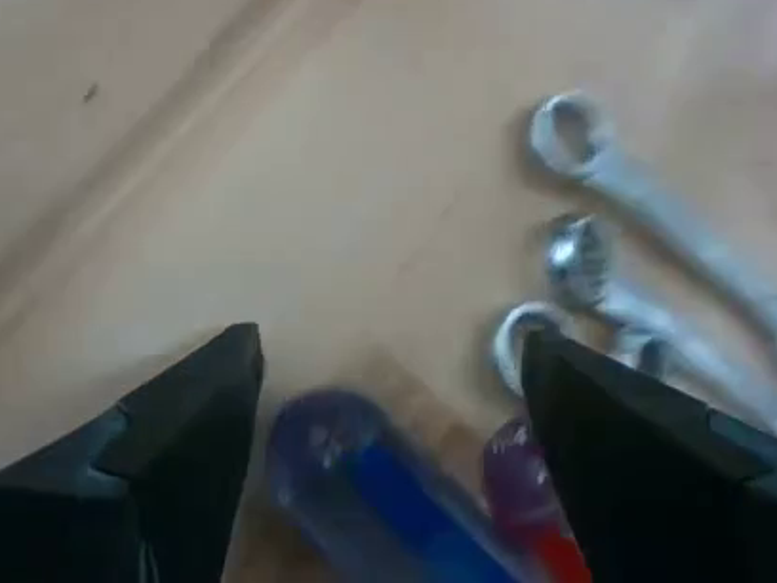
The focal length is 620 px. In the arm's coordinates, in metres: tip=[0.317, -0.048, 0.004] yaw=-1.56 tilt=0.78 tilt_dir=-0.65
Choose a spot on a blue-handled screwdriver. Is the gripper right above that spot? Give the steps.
Blue-handled screwdriver: at (341, 467)
Where the gripper would land: (359, 357)
Offset right in the picture: about -0.011 m
Offset up in the picture: about -0.019 m
Picture right, in the arm's axes = (cos(yaw), sin(yaw)) = (cos(-1.56), sin(-1.56)) = (0.011, -1.000)
Picture up, in the arm's axes = (-sin(yaw), cos(yaw)) = (1.000, 0.011)
Move = offset right * picture right + offset up * picture up = -0.011 * (0.011, -1.000) + (-0.019) * (1.000, 0.011) = (-0.019, 0.011) m
Target = tip + move = (0.317, -0.048) + (-0.019, 0.011) = (0.298, -0.037) m
Length of the move = sqrt((-0.019)^2 + 0.011^2) = 0.022 m
Lined up (within 0.02 m)? 0.022 >= 0.02, so no
